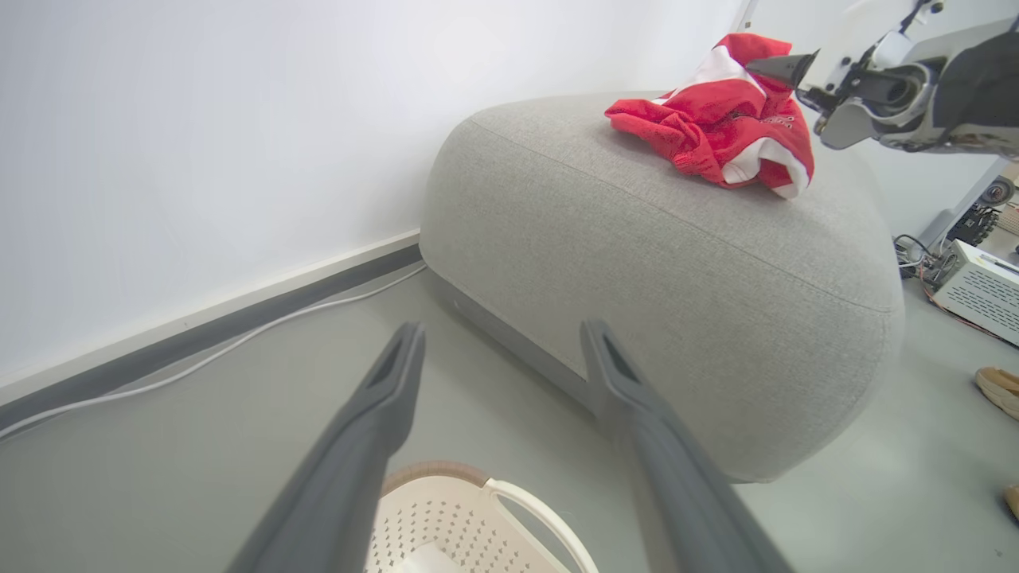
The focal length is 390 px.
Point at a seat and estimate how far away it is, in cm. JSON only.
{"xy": [636, 263], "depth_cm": 39.1}
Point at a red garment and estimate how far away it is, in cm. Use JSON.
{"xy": [717, 127], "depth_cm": 39.8}
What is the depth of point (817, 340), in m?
0.327
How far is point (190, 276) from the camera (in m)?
0.478
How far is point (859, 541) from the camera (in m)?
0.523
